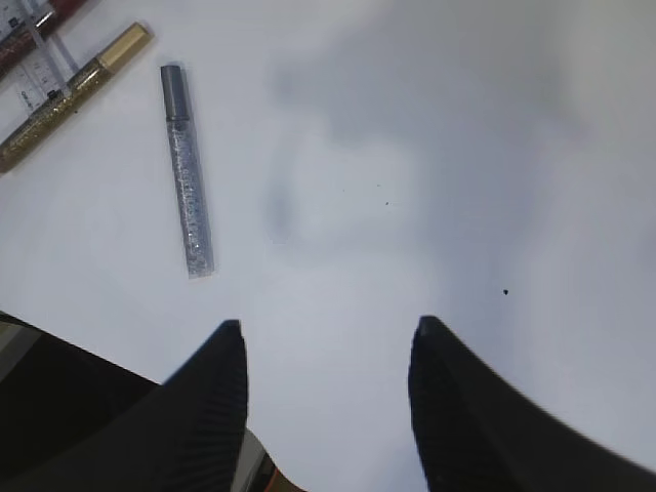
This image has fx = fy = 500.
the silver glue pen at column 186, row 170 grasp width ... 0.6 inches
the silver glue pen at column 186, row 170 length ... 5.1 inches
